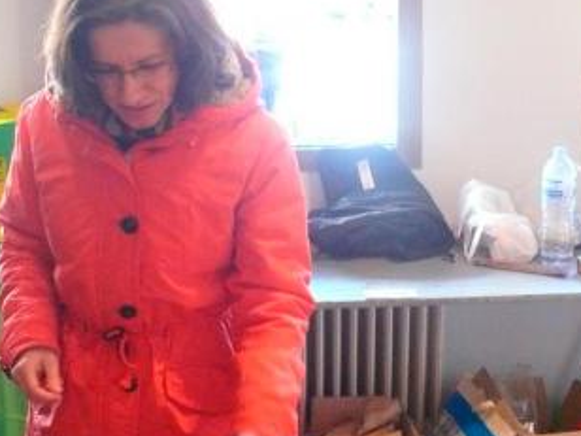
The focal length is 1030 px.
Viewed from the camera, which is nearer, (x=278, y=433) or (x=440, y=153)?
(x=278, y=433)

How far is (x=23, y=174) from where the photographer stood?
52.5 inches

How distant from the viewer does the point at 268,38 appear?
292cm

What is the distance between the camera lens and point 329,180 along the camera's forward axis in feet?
9.61

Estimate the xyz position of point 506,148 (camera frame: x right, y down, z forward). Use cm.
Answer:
(62, -20, 302)

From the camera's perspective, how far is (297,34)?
300cm

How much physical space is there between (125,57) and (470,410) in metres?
1.74

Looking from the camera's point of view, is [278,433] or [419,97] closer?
[278,433]

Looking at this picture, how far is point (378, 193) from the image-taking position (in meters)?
2.86

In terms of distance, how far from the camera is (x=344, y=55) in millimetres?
3019

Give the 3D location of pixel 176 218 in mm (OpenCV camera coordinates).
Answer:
(-141, 0, 1263)

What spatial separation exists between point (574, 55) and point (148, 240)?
6.74 ft

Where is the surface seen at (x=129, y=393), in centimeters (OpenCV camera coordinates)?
(-20, 22, 127)

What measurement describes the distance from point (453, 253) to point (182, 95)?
1663 millimetres

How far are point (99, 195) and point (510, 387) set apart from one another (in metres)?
1.96

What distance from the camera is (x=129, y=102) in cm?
122

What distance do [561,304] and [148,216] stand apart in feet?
7.07

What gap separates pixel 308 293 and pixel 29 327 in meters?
0.35

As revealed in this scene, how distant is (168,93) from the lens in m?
1.25

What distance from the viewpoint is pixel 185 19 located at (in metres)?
1.22
